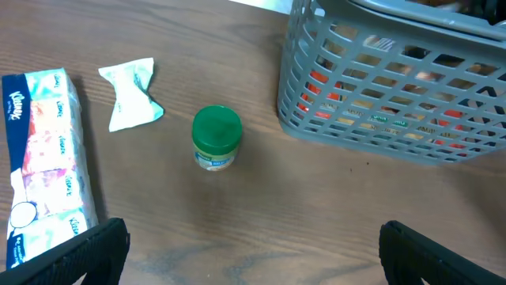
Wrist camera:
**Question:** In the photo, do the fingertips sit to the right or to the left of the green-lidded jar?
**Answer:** right

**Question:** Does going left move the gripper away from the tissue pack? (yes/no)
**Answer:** no

